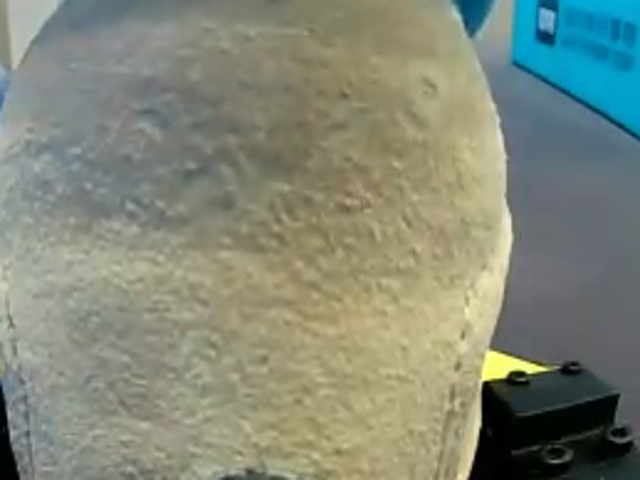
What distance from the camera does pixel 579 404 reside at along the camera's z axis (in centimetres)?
7.7

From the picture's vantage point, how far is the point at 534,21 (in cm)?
55.4

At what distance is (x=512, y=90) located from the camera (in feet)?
1.640

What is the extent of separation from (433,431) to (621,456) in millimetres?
36

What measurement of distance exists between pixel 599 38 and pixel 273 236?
1.618 feet

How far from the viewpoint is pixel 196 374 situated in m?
0.054

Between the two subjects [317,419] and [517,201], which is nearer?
[317,419]

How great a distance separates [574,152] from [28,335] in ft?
1.221

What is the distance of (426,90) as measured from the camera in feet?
0.198

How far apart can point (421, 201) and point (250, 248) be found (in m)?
0.021

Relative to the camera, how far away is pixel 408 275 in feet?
0.198

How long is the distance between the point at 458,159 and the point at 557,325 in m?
0.148

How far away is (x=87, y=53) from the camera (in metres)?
0.055

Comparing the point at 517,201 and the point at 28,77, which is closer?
the point at 28,77

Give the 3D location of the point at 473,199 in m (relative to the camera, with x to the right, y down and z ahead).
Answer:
(0.020, -0.005, 0.065)

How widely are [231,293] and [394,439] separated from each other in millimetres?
27

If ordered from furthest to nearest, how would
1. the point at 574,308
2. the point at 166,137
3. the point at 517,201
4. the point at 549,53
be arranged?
the point at 549,53, the point at 517,201, the point at 574,308, the point at 166,137

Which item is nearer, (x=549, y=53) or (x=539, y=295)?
(x=539, y=295)

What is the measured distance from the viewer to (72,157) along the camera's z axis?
0.054 metres

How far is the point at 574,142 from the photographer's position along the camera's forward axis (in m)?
0.364

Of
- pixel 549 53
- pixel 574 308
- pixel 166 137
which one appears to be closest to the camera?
pixel 166 137

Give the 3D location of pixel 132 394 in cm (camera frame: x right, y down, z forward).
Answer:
(-2.0, 1.8, 5.4)

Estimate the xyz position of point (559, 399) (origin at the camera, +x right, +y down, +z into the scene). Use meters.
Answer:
(0.041, 0.028, 0.079)
